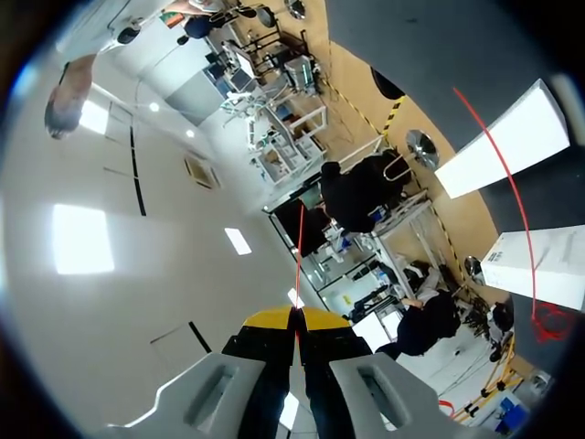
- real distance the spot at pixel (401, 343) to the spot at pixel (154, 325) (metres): 2.10
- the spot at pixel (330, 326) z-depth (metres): 0.08
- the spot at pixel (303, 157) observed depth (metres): 4.44
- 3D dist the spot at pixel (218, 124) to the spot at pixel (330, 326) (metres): 6.36
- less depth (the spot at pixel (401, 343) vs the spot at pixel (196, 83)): spot at pixel (401, 343)
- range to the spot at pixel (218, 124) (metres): 5.07
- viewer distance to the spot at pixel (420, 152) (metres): 1.32
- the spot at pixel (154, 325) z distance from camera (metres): 1.12
